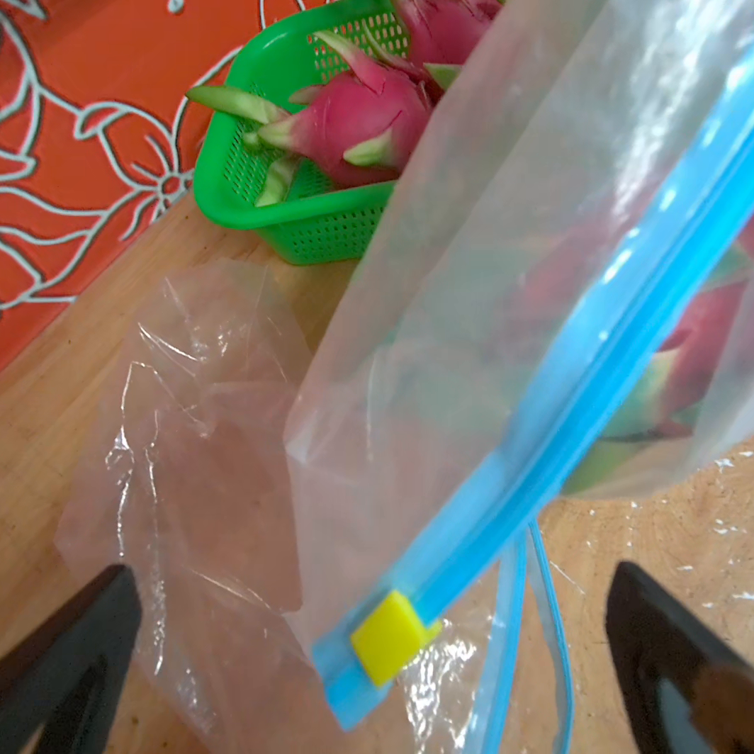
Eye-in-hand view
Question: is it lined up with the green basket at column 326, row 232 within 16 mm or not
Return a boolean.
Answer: false

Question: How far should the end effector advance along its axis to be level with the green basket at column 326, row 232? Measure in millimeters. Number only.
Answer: 302

